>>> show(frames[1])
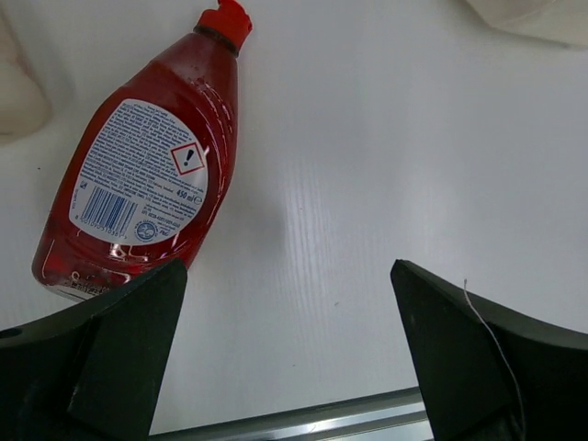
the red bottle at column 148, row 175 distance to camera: 20.7 centimeters
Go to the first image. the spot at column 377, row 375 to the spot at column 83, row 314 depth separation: 21.4 centimeters
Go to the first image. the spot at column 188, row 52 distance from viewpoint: 20.8 centimeters
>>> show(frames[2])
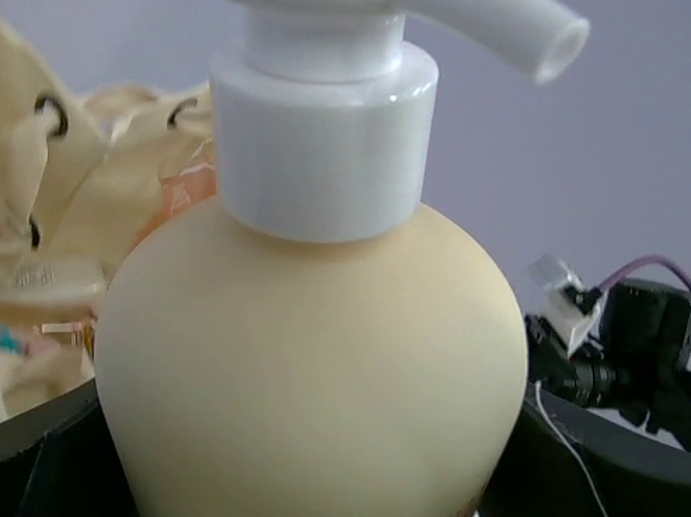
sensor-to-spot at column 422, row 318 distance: 7.7 centimeters
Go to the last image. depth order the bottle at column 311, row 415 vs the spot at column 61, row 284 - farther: the spot at column 61, row 284
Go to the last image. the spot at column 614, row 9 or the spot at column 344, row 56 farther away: the spot at column 614, row 9
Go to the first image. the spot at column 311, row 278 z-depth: 28.1 centimeters
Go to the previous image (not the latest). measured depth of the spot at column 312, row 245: 27.8 centimeters
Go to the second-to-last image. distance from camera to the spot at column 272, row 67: 25.7 centimeters
